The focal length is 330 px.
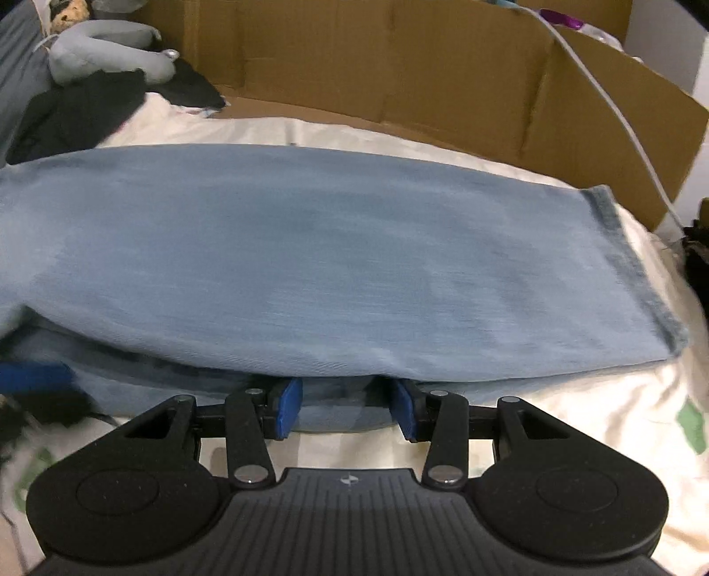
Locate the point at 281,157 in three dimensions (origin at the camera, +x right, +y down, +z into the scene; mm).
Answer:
(-69, -134, 273)

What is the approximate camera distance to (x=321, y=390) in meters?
0.141

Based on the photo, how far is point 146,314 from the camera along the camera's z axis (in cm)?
14.9

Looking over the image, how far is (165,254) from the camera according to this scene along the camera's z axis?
0.589ft

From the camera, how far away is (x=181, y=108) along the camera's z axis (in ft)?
1.286

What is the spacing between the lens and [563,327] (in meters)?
0.177

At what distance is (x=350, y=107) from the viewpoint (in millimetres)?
449

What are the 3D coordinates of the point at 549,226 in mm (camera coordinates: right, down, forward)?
(174, -71, 255)

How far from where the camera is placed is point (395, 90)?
398 mm

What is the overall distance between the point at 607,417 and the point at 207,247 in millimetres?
277

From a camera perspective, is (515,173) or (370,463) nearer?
(370,463)

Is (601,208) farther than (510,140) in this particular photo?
No

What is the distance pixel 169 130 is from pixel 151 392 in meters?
0.378

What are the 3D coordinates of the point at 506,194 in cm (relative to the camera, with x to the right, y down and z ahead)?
(14.0, -10.4, 27.5)

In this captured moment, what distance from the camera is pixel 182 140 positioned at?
1.085ft

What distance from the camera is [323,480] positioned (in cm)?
5.6

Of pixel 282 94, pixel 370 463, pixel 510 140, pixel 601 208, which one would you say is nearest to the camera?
pixel 370 463

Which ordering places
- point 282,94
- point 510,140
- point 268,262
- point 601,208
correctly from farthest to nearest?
point 282,94 → point 510,140 → point 601,208 → point 268,262

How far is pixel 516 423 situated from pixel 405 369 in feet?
0.221

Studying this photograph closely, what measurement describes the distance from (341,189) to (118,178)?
21.6 cm

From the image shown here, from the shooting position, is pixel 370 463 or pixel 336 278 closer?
pixel 370 463

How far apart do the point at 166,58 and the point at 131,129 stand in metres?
0.221

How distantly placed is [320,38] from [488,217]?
0.399 meters
